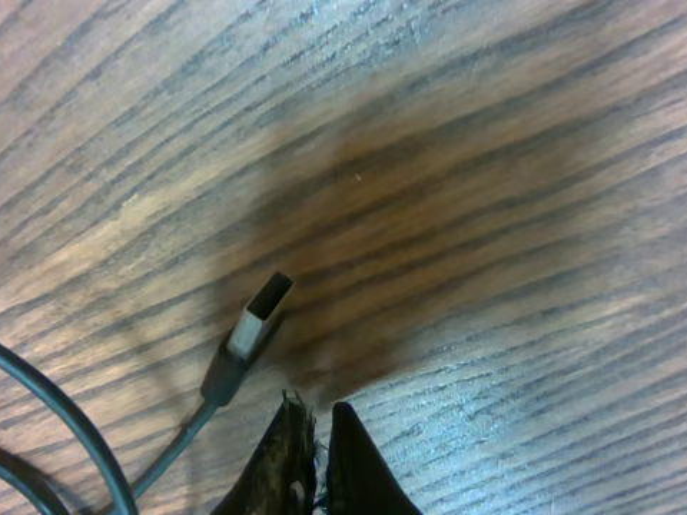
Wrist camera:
The depth of point <616, 382> is 4in.
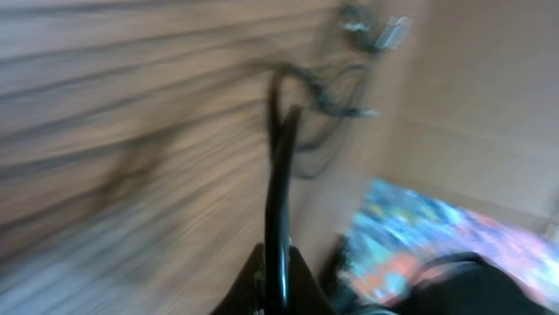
The depth of point <49, 276> is 3in.
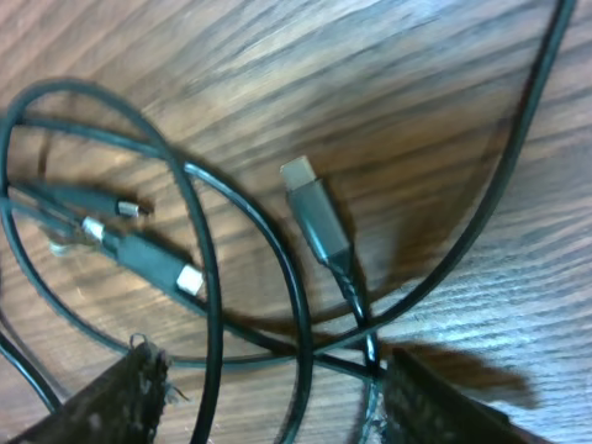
The depth of point <49, 49> is 5in.
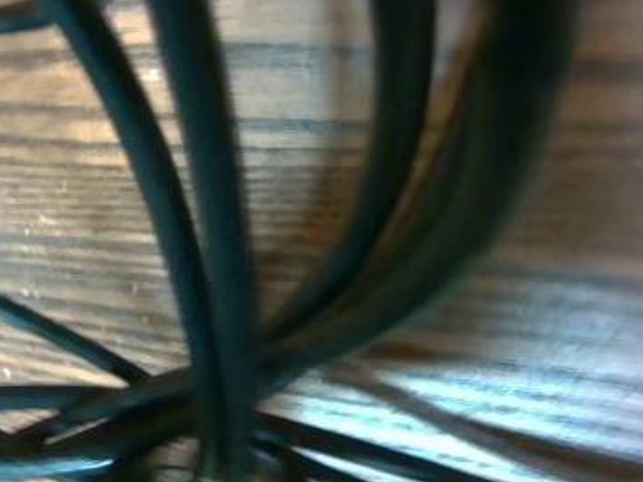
The depth of point <559, 192> is 3in.
